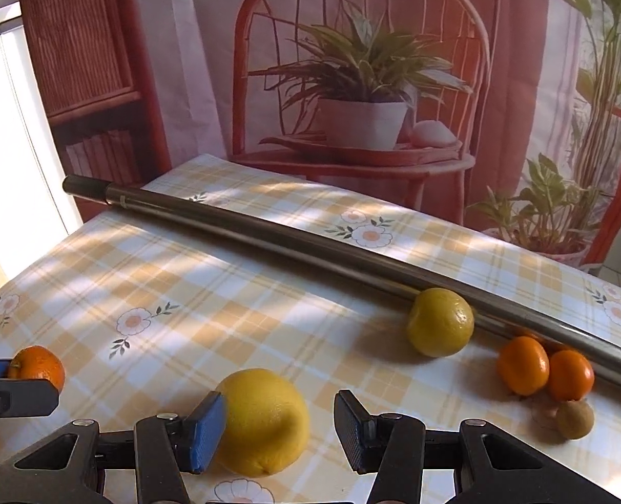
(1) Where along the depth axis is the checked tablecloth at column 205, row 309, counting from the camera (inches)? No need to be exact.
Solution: around 12 inches
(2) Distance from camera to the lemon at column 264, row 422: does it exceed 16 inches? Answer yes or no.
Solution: no
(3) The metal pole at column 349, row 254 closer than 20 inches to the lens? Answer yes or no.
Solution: yes
